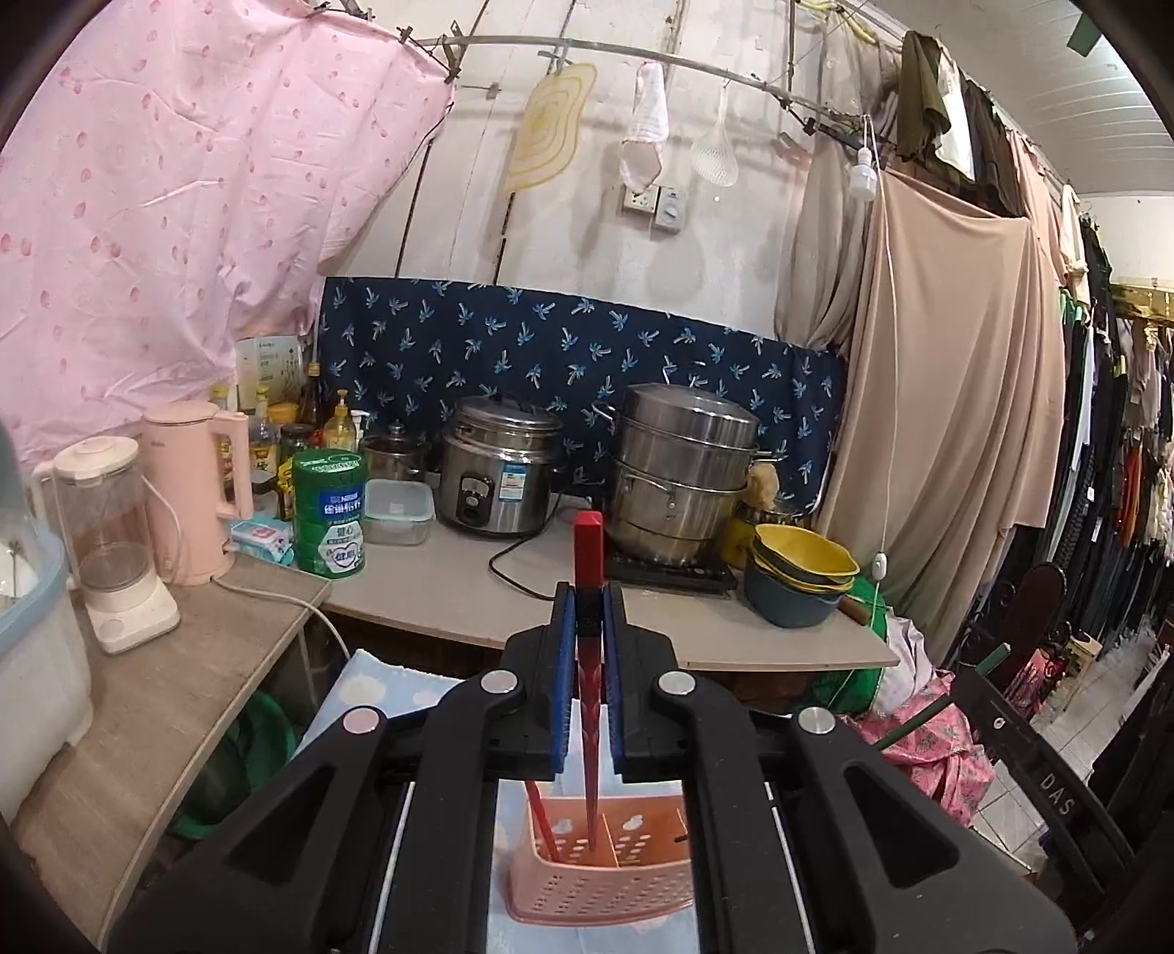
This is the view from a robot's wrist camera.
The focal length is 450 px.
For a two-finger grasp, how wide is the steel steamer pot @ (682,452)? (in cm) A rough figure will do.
I'd put it at 25 centimeters.

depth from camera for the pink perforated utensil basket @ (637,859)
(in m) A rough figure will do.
That's 0.30 meters.

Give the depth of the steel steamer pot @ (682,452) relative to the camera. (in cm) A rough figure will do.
Looks like 78 centimeters.

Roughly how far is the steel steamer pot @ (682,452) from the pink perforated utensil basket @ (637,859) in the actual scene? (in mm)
630 millimeters

